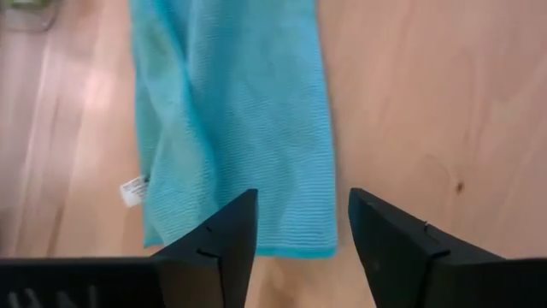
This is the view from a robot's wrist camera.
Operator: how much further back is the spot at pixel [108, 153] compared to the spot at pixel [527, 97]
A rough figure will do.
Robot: 13 cm
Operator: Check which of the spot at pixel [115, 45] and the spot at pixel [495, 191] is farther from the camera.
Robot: the spot at pixel [115, 45]
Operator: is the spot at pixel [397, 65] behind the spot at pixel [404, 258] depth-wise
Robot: yes
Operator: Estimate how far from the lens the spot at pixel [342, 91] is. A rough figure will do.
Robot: 17 cm
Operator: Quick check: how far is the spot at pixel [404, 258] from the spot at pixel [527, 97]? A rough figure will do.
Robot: 12 cm
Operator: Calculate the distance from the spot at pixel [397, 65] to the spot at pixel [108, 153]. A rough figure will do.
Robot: 25 cm
